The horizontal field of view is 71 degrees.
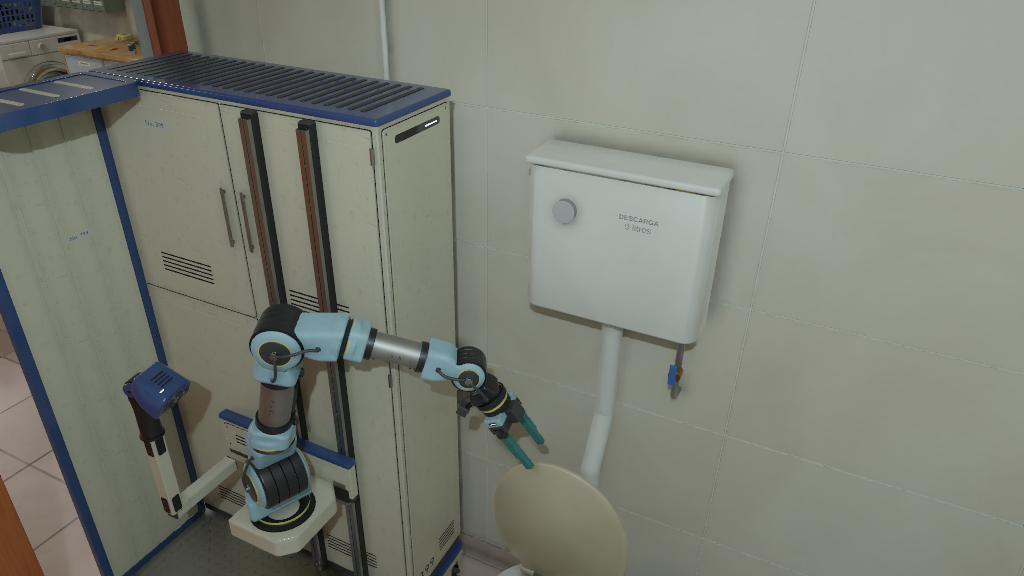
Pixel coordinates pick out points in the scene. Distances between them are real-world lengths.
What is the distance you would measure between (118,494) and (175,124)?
100.4cm

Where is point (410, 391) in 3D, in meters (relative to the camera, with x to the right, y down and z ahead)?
(-0.226, 0.230, 1.603)

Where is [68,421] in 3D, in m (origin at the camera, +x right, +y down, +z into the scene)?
(-1.039, 0.313, 1.690)

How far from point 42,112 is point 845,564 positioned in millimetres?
1916

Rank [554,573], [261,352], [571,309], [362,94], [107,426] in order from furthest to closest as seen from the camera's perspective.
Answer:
1. [107,426]
2. [554,573]
3. [571,309]
4. [362,94]
5. [261,352]

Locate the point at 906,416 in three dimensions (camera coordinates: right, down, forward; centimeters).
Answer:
(78.9, 25.7, 144.3)

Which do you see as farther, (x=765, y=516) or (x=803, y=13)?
(x=765, y=516)

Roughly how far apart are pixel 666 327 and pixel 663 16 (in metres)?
0.591

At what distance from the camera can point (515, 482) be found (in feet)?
5.071

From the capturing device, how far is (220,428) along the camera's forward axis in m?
1.932

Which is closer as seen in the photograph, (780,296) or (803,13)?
(803,13)

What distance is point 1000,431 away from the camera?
1.372m

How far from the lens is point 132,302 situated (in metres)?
1.772

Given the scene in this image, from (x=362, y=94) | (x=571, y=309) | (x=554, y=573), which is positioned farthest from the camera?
(x=554, y=573)

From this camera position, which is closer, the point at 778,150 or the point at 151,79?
the point at 778,150

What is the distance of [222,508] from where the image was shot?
2.123 metres

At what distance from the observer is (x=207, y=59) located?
5.424 feet

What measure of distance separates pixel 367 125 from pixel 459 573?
4.827 ft

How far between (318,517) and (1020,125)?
154.7 centimetres

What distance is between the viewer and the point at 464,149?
5.377 ft

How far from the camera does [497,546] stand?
2.209m

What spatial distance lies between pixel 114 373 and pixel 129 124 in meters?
0.621

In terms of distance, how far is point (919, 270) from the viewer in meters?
1.312
